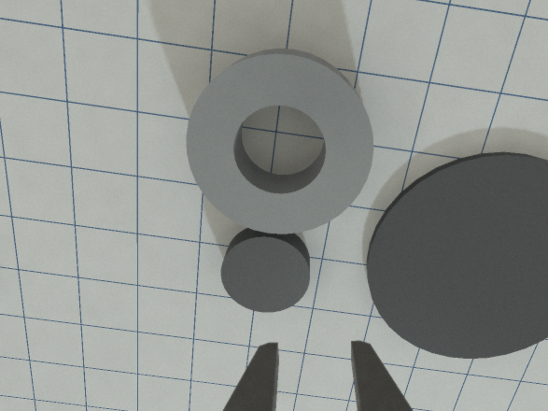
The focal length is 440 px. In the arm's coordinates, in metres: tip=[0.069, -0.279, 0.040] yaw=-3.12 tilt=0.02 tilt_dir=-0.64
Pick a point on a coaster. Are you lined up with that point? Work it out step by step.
Coaster: at (484, 255)
Going straight down, the gripper lands at: (312, 197)
Offset right in the picture ≈ 0.070 m
Offset up in the picture ≈ -0.035 m
Picture right, in the arm's axes = (cos(yaw), sin(yaw)) = (cos(-3.12), sin(-3.12)) = (-1.000, -0.022)
Picture up, in the arm's axes = (-sin(yaw), cos(yaw)) = (0.022, -1.000)
Move = offset right × picture right + offset up × picture up = 0.070 × (-1.000, -0.022) + (-0.035) × (0.022, -1.000) = (-0.071, 0.033) m
Target = tip + move = (0.069, -0.279) + (-0.071, 0.033) = (-0.002, -0.246) m
Distance to move = √((-0.071)² + 0.033²) = 0.078 m
Lined up (within 0.02 m)? 0.078 ≥ 0.02, so no
